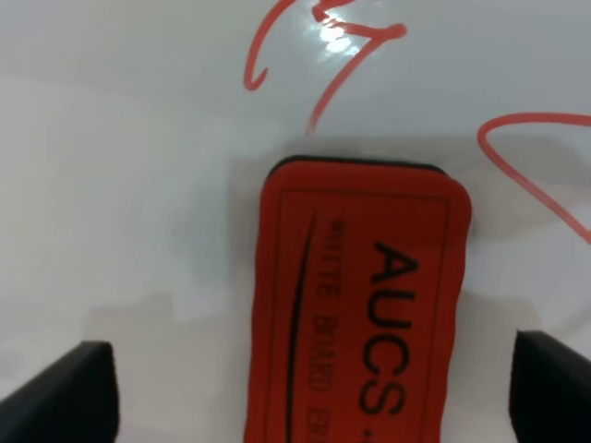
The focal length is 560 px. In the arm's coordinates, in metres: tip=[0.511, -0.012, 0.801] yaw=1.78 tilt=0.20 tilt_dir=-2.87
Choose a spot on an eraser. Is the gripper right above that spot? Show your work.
Eraser: at (365, 315)
Going straight down, the gripper lands at: (303, 298)
Error right in the picture ~ 0.017 m
Error up in the picture ~ -0.005 m
Picture right, in the arm's axes = (cos(yaw), sin(yaw)) = (cos(1.78), sin(1.78)) = (-0.208, 0.978)
Picture up, in the arm's axes = (-sin(yaw), cos(yaw)) = (-0.978, -0.208)
Move = error right * picture right + error up * picture up = 0.017 * (-0.208, 0.978) + (-0.005) * (-0.978, -0.208) = (0.001, 0.018) m
Target = tip + move = (0.511, -0.012) + (0.001, 0.018) = (0.512, 0.006) m
Distance to move = sqrt(0.001**2 + 0.018**2) = 0.018 m
Lined up (within 0.02 m)? 0.018 < 0.02, so yes
